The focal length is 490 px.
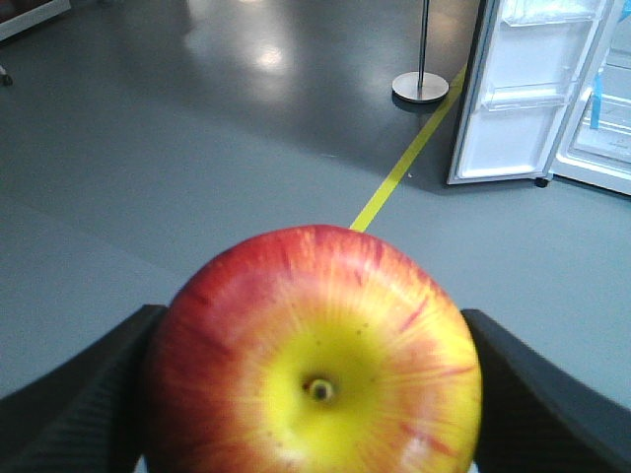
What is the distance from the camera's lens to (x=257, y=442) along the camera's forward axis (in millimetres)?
88

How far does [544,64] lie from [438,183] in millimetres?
562

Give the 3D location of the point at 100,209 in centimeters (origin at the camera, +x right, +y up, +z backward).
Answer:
(-81.5, 5.1, -186.9)

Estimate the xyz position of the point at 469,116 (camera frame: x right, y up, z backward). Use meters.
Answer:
(0.509, 0.346, -1.591)

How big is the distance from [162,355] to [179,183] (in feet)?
6.372

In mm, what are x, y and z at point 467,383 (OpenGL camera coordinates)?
(30, -32, -96)

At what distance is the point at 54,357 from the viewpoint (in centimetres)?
141.5

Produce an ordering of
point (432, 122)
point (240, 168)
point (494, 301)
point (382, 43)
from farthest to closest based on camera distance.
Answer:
1. point (382, 43)
2. point (432, 122)
3. point (240, 168)
4. point (494, 301)

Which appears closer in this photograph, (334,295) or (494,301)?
(334,295)

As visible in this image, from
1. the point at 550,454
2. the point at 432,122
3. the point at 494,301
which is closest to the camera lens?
the point at 550,454

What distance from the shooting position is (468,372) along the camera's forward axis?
97 mm

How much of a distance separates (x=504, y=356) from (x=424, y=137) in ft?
6.902

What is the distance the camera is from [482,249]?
1.635 metres

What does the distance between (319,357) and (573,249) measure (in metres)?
1.748

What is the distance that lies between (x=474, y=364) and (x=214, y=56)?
114.40 inches

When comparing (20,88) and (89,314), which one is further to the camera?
(20,88)

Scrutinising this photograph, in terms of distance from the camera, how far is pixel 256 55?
2.761 m

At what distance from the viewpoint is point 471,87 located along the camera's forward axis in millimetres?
1520

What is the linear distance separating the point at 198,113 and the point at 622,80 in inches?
70.14

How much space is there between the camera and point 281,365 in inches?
3.68

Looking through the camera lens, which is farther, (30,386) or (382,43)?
(382,43)

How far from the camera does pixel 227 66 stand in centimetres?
268.7

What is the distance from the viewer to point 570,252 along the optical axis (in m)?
1.612
